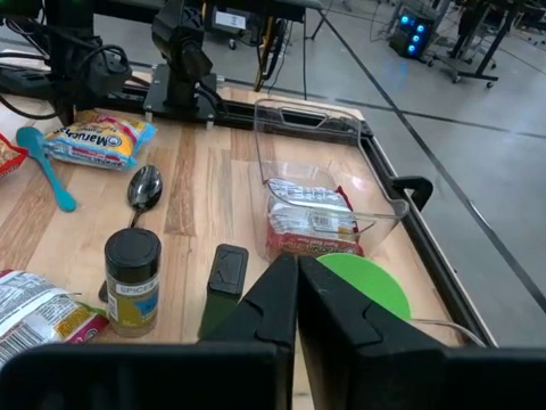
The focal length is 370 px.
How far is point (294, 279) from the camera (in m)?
0.085
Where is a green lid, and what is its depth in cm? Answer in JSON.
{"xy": [355, 268], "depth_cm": 43.8}
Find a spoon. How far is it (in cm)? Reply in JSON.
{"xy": [29, 137], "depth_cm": 53.8}
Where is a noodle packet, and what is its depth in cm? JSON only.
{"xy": [101, 141], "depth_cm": 49.5}
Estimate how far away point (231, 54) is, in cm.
360.5
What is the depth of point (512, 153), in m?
3.253
